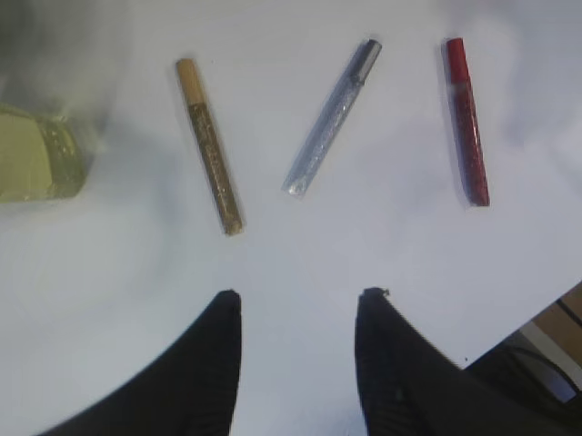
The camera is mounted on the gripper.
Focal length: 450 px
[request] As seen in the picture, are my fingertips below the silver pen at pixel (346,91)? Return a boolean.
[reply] true
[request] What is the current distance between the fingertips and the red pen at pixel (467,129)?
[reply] around 0.28 metres
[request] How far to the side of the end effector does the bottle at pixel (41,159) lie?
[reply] left 0.14 metres
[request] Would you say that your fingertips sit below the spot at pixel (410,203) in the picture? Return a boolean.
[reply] true
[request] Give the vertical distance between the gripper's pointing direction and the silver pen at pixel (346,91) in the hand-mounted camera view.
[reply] up 0.03 metres
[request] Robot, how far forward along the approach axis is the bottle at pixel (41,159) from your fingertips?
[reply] around 0.14 metres
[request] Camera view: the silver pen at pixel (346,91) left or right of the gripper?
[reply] right
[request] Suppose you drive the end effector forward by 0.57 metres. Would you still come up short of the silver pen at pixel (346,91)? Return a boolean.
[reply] false
